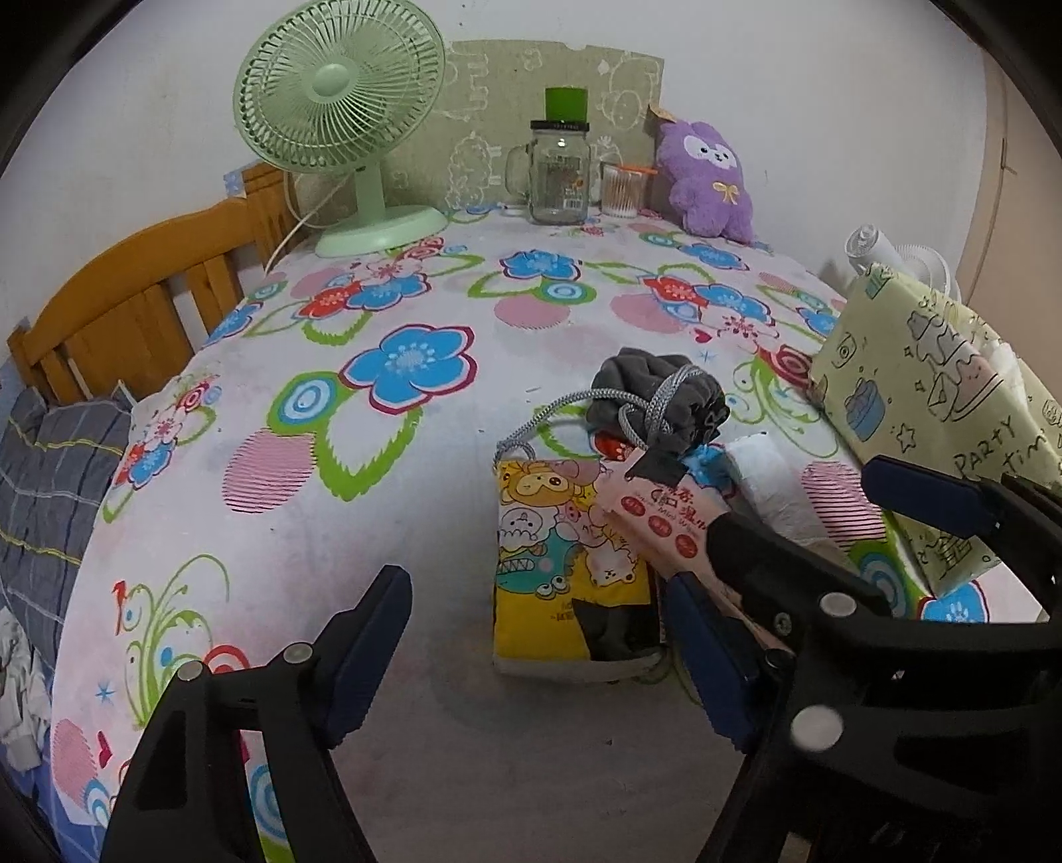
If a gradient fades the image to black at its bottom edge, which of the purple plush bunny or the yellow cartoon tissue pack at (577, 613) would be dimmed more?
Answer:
The yellow cartoon tissue pack.
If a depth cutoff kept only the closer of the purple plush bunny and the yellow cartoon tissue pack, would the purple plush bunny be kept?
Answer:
No.
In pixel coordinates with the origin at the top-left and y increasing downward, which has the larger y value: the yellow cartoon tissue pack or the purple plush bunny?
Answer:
The yellow cartoon tissue pack.
